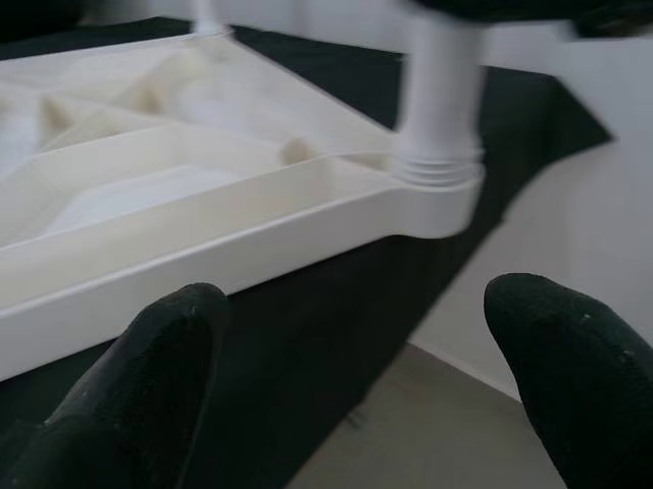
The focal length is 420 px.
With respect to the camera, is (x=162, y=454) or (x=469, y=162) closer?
(x=162, y=454)

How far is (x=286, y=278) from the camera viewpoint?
0.857ft

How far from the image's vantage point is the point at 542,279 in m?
0.091

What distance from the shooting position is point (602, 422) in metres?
0.066

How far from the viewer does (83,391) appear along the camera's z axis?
0.061 meters

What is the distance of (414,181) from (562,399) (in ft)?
0.686

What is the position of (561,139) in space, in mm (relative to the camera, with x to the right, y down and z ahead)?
(294, -134, 523)

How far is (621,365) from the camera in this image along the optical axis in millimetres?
64

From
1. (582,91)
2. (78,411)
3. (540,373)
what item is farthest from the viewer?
(582,91)

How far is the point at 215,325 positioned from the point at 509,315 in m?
0.064

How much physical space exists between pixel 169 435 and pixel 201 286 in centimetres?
3.3

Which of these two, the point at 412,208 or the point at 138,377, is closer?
the point at 138,377

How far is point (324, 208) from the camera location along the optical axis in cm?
25.0

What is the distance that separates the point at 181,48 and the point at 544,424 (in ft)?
1.895

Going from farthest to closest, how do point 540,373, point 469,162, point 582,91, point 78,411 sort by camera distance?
point 582,91
point 469,162
point 540,373
point 78,411

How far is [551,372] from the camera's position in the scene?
0.077 m

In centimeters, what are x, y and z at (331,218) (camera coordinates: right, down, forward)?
(0.1, -1.6, 25.6)

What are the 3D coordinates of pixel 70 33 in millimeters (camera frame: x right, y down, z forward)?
(-510, -420, 818)

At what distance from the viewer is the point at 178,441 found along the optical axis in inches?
2.82

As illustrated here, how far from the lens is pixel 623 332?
68mm
